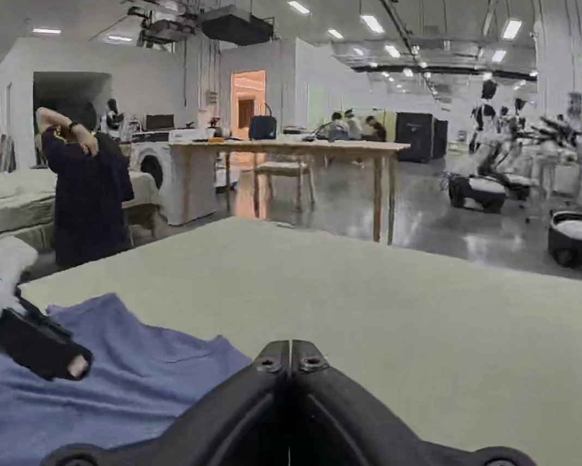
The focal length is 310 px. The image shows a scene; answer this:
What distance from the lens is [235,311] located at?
628mm

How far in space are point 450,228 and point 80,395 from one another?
9.689 feet

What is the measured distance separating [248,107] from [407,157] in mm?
4358

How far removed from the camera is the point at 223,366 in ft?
1.48

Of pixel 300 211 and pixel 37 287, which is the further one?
pixel 300 211

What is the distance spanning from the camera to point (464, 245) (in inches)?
87.99

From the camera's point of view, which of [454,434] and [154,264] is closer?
[454,434]

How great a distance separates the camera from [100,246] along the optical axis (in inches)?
46.47

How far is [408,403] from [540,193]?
4585 mm

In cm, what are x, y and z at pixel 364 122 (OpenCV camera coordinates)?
(167.0, -247.9, 653.0)

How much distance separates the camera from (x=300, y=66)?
21.427ft

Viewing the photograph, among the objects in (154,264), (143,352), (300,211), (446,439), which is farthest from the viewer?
(300,211)

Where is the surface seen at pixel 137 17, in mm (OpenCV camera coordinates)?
(-3759, -5173, 5685)

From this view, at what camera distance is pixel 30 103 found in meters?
4.39

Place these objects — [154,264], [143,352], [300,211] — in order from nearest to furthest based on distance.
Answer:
[143,352] < [154,264] < [300,211]

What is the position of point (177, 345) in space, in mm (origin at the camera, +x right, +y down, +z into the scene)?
(-188, 189, 474)

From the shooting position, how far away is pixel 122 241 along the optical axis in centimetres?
127.8

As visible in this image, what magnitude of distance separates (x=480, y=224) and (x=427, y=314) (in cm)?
271.4

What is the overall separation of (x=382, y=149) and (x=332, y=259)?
0.99m

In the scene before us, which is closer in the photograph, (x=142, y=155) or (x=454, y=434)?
(x=454, y=434)

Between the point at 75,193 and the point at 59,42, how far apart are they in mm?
6589

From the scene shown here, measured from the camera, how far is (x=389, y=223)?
93.00 inches

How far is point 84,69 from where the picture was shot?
17.075ft
